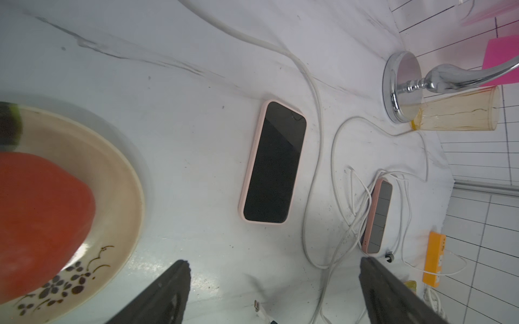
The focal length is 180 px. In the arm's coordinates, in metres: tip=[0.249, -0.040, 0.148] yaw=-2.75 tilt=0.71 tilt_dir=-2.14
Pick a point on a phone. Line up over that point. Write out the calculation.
Phone: at (267, 192)
Spot straight below the gripper: (198, 201)
Gap right in the picture ≈ 0.087 m
Gap up in the picture ≈ -0.001 m
Picture right, in the arm's axes = (cos(yaw), sin(yaw)) = (cos(-2.75), sin(-2.75)) = (-0.924, -0.382)
Picture up, in the arm's axes = (-sin(yaw), cos(yaw)) = (0.382, -0.924)
Move = gap right × picture right + gap up × picture up = 0.087 × (-0.924, -0.382) + (-0.001) × (0.382, -0.924) = (-0.081, -0.032) m
Target = tip + move = (0.249, -0.040) + (-0.081, -0.032) = (0.168, -0.072) m
Length of the move = √((-0.081)² + (-0.032)²) = 0.087 m
Lined up before moving (within 0.02 m)? 0.087 ≥ 0.02, so no
